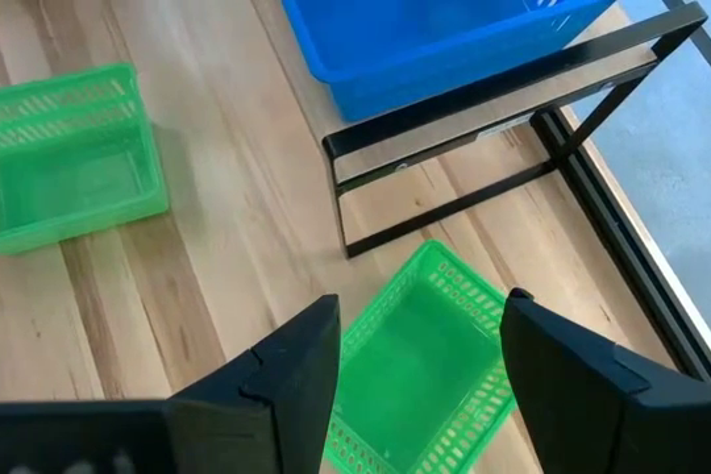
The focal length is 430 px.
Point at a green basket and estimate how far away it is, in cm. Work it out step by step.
Position in the image: (57, 169)
Opposite edges: (31, 83), (64, 238)
Size in pixels = √((64 - 31)² + (238 - 83)²) = 158 px
Actual size ≈ 11.7 cm
Depth = focal length · actual size / size in pixels = 430 · 11.7 / 158 = 31.8 cm
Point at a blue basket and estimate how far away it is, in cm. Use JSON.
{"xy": [368, 63], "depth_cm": 15.7}
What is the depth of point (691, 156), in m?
1.421
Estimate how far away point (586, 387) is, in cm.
6.9
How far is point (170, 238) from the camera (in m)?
0.345
